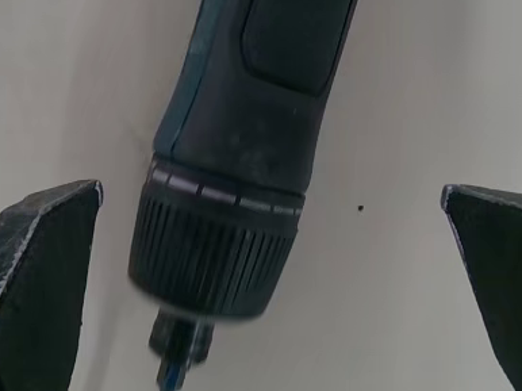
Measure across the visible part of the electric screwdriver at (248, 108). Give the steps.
True size: about 3.3 cm
Edges: (175, 89), (320, 127)
Size in pixels = sqrt((320 - 175)^2 + (127 - 89)^2) = 150 px
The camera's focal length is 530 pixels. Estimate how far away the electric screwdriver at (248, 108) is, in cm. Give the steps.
Distance = focal length * true size / size in pixels = 530 * 3.3 / 150 = 11.7 cm
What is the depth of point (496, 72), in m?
0.145
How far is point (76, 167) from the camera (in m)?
0.135
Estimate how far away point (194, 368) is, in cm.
12.3
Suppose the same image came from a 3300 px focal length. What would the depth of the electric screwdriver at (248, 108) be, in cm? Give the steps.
Distance = focal length * true size / size in pixels = 3300 * 3.3 / 150 = 72.6 cm
